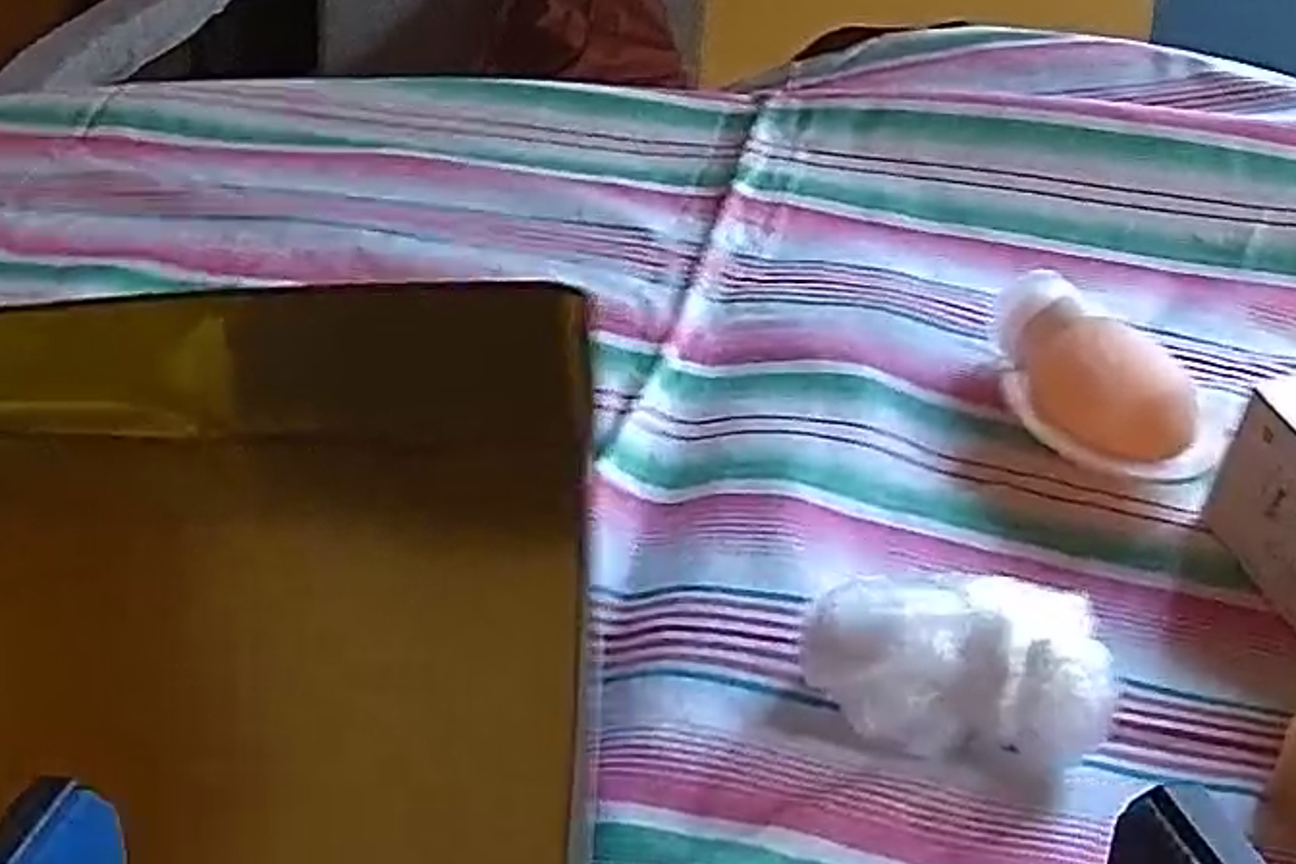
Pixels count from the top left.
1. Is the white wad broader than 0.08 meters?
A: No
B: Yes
A
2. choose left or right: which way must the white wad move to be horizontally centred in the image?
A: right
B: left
B
